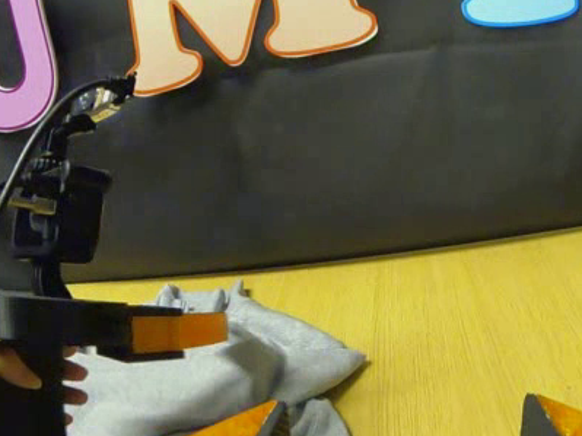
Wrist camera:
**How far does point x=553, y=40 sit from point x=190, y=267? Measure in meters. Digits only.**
0.699

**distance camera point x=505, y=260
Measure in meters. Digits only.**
0.608

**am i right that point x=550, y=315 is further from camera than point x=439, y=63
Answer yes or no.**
no

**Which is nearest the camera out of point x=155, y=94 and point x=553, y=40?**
point x=553, y=40

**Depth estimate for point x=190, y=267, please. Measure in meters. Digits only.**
0.784

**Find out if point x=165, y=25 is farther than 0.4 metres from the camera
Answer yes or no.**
yes

